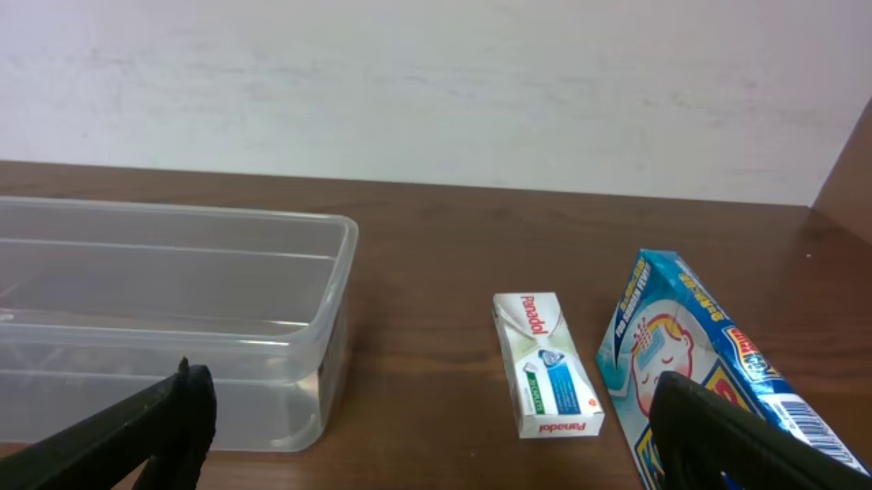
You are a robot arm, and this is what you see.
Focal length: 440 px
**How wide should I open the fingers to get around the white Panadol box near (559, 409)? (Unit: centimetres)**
Somewhere near 4.8 cm.

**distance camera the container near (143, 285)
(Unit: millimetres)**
Roughly 339 mm from the viewpoint.

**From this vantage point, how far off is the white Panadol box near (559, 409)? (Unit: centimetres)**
Depth: 27.1 cm.

